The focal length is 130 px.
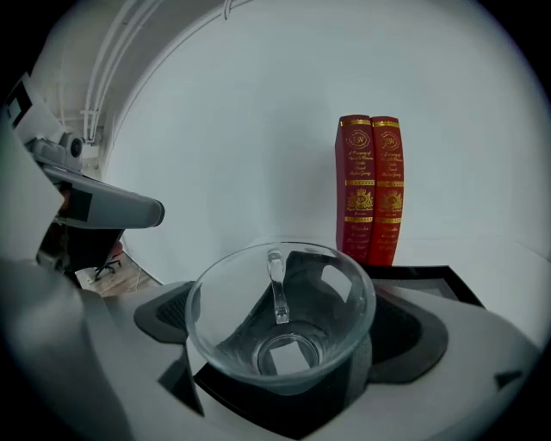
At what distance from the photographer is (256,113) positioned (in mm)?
346

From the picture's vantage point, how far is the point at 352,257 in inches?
7.87

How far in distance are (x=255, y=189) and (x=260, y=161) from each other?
0.09m

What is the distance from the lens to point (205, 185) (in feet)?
1.62

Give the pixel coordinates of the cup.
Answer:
(281, 318)

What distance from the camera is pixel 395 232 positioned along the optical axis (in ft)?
0.55

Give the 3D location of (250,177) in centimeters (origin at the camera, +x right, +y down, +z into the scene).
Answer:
(-8.5, -14.5, 41.6)

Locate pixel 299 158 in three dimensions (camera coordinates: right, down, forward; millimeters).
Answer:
(66, -179, 347)

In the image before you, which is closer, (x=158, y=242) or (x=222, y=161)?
(x=222, y=161)

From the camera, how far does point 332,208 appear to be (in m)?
0.35

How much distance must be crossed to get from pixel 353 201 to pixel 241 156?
14.72 inches

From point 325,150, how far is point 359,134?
0.582ft

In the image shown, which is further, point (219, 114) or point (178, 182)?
point (178, 182)

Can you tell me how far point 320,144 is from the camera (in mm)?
316

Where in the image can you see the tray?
(434,281)

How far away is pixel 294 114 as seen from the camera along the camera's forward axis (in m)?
0.32

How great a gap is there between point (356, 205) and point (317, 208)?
0.19 metres

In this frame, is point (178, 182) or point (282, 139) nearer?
point (282, 139)

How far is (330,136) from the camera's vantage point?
301 millimetres
